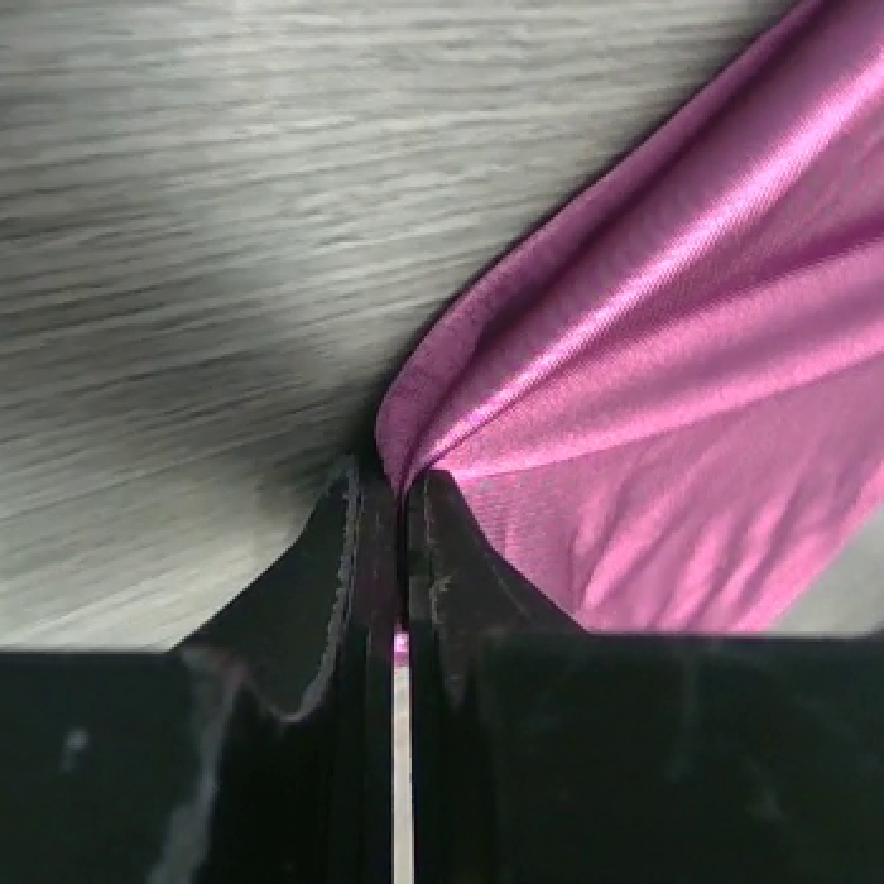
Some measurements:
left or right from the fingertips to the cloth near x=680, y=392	Right.
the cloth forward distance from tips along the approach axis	31 millimeters.
